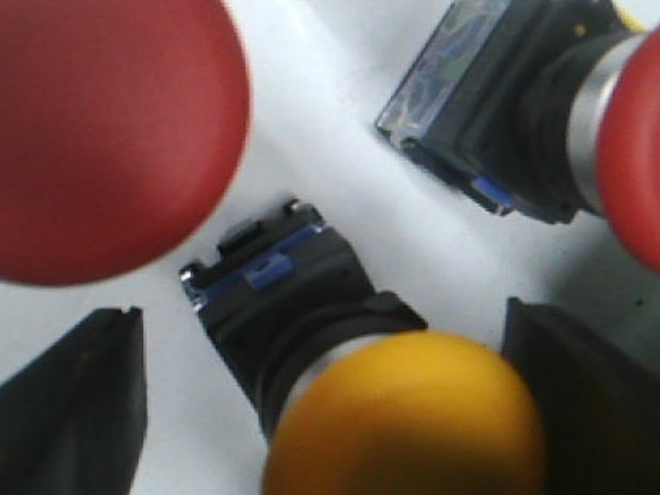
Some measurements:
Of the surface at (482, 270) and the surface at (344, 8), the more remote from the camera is the surface at (482, 270).
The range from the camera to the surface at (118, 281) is 15.7 centimetres.
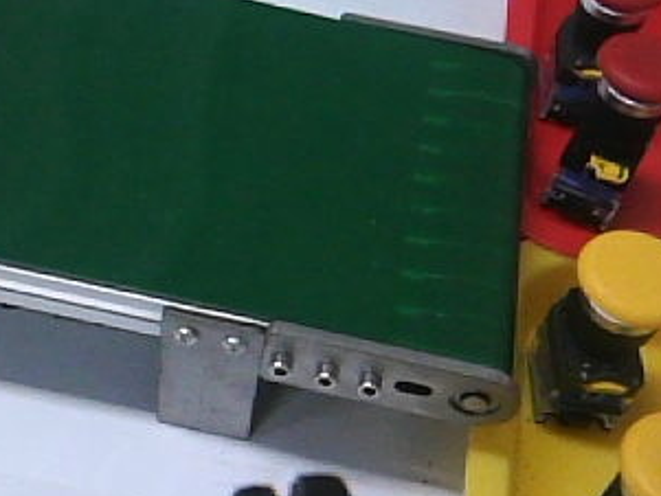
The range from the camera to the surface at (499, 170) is 38.5 centimetres.
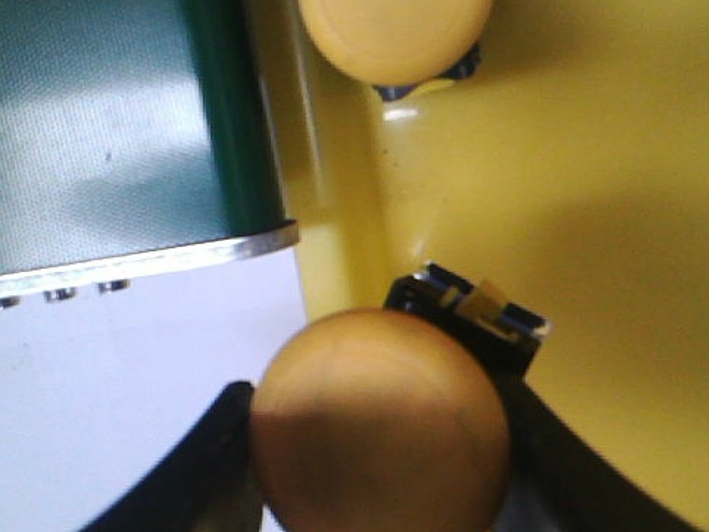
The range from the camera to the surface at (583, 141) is 21.2 centimetres.
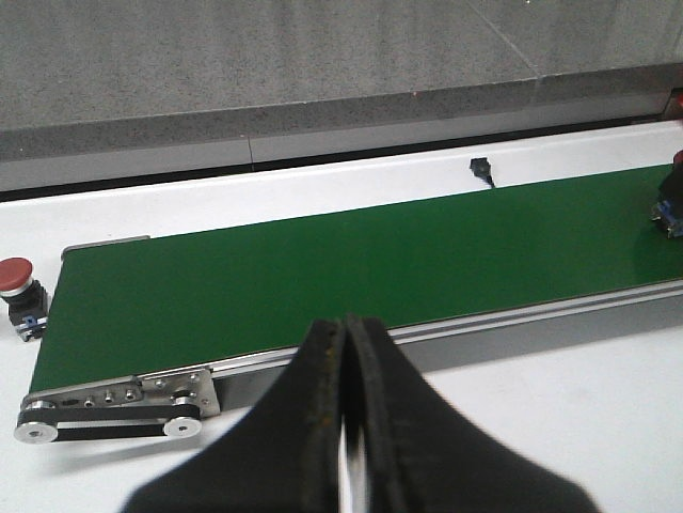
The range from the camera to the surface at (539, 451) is 40.9 centimetres.
